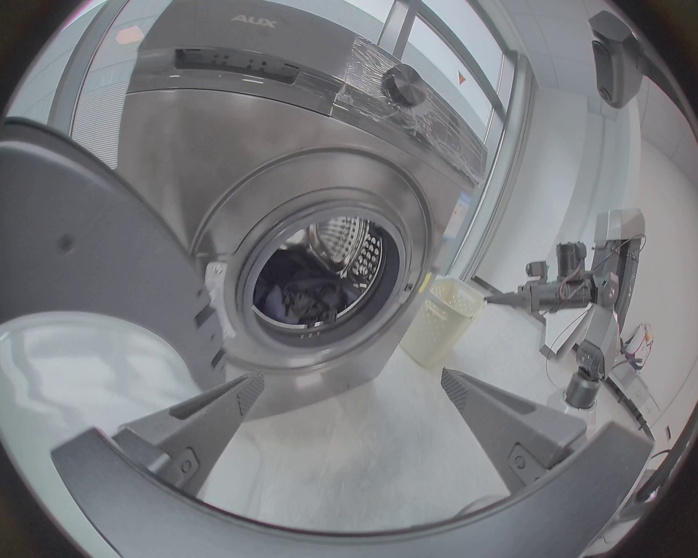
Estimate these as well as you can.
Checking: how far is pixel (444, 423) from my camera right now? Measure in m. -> Looks like 0.571 metres.
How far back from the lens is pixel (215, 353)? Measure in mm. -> Approximately 186 millimetres.
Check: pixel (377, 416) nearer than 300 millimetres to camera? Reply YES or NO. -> NO
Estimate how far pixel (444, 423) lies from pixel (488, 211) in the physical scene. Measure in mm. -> It comes to 1925 millimetres.
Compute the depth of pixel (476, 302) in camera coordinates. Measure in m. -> I'd say 0.899 metres.
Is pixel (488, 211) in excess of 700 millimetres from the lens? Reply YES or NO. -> YES
